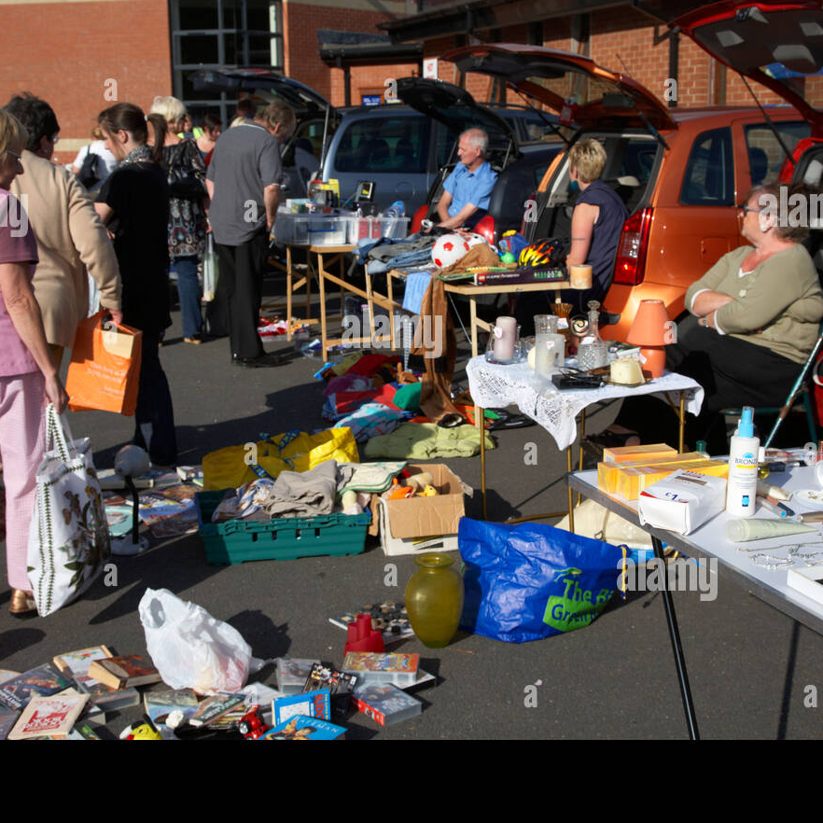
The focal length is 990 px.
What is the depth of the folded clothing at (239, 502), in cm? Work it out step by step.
Endpoints: (211, 518), (272, 486)
True span ≈ 35.6 cm
Apparent span = √((272 - 211)² + (518 - 486)²) = 69 px
Depth = focal length × true span / apparent span = 990 × 35.6 / 69 = 510.8 cm
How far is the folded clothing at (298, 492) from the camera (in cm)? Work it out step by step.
Endpoints: (270, 490), (338, 490)
True span ≈ 34.9 cm
Apparent span = 338 - 270 = 68 px
Depth = focal length × true span / apparent span = 990 × 34.9 / 68 = 508.1 cm
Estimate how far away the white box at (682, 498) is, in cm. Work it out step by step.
Endpoints: (637, 500), (725, 500)
True span ≈ 26.7 cm
Apparent span = 725 - 637 = 88 px
Depth = focal length × true span / apparent span = 990 × 26.7 / 88 = 300.4 cm
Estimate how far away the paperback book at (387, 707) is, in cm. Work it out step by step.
Endpoints: (359, 687), (412, 718)
True span ≈ 22.3 cm
Apparent span = √((412 - 359)² + (718 - 687)²) = 61 px
Depth = focal length × true span / apparent span = 990 × 22.3 / 61 = 361.9 cm
